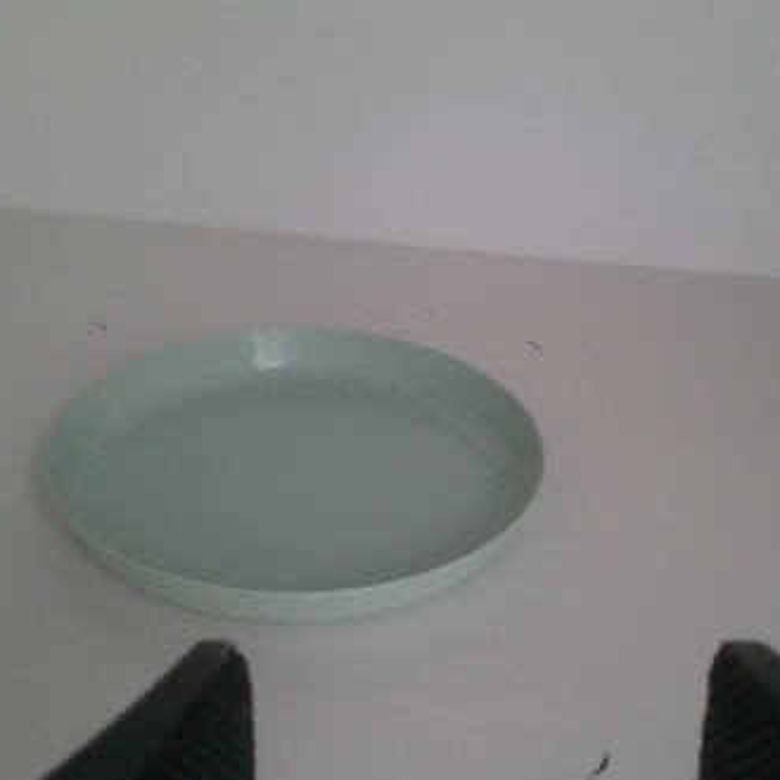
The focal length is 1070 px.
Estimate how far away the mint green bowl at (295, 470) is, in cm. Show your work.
True size: about 18.0 cm
Edges: (46, 475), (539, 475)
Apparent size = 539 - 46 = 493 px
Distance = focal length * true size / apparent size = 1070 * 18.0 / 493 = 39.1 cm
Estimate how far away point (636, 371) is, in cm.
51.2
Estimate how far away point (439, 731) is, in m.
0.305
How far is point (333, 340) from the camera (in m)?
0.482
